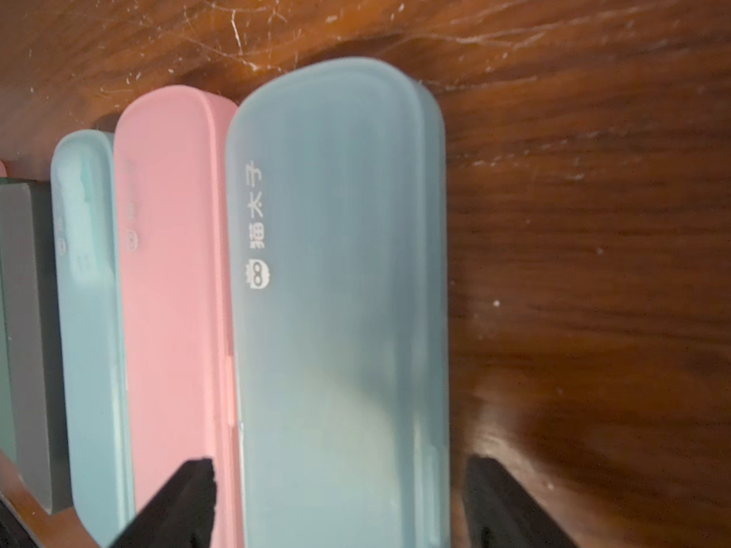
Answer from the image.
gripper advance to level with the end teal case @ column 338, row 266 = 4.1 cm
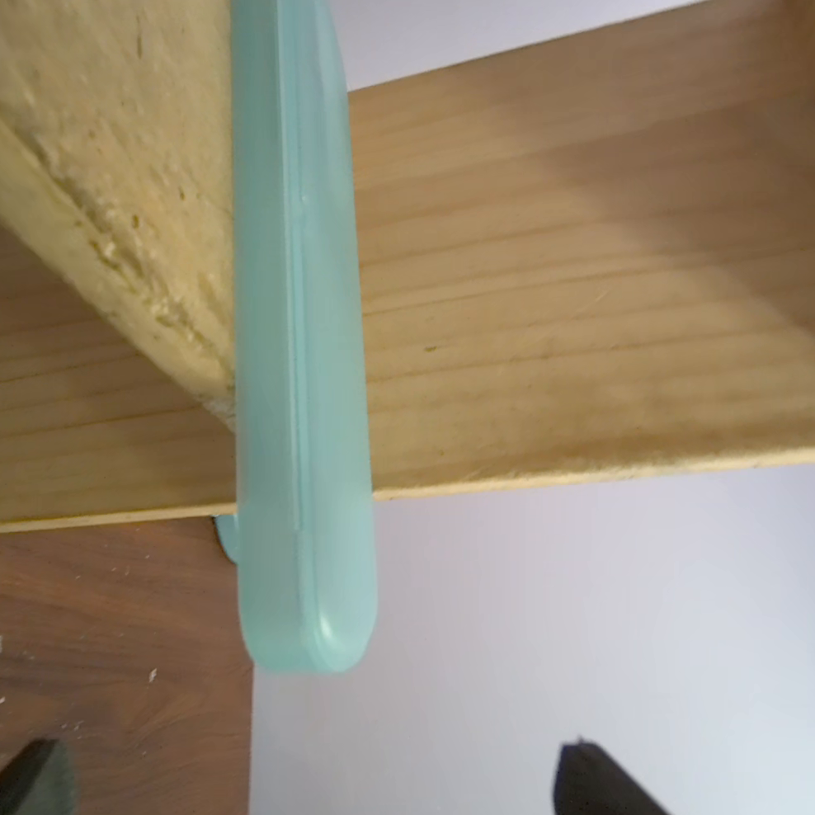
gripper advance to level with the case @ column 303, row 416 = 6.0 cm
